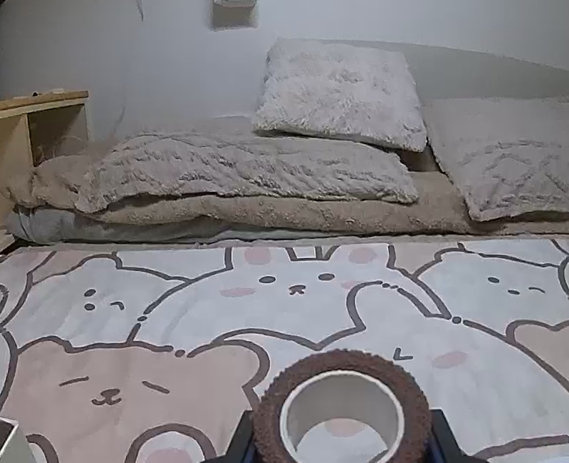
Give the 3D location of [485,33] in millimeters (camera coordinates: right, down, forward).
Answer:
(565, -619, 1116)

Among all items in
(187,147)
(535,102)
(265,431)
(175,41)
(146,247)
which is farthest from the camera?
(175,41)

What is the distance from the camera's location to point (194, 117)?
121.5 cm

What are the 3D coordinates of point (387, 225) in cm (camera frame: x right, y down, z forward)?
(19.2, -1.4, 81.2)

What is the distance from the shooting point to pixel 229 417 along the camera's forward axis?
0.373 meters

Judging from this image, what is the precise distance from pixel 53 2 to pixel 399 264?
1257mm

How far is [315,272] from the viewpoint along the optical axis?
2.161 feet

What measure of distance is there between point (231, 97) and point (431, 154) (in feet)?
1.857

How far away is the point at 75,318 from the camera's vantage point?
0.542 metres

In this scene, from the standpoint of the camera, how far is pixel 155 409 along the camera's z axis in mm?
387

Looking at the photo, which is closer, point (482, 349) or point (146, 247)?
point (482, 349)

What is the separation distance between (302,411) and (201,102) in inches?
47.24

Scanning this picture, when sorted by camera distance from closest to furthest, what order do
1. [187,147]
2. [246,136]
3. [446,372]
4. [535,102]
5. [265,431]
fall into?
[265,431] → [446,372] → [187,147] → [246,136] → [535,102]

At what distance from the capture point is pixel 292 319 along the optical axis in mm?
531

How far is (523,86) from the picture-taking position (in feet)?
3.784

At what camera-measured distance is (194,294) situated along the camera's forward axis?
0.607 meters

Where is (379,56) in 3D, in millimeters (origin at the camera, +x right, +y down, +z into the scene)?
(223, -449, 1031)

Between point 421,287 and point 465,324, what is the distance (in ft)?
0.343

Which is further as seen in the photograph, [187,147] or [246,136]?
[246,136]

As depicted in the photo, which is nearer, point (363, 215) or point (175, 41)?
point (363, 215)

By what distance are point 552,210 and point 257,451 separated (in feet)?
3.012

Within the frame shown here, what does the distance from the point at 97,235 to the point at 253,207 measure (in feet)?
1.035

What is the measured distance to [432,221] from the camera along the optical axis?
81.8cm
